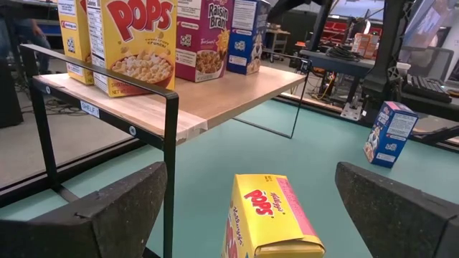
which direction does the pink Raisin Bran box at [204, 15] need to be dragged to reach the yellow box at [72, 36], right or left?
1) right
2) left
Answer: 2
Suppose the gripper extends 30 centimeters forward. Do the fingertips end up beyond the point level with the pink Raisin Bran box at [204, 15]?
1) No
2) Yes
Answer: 2
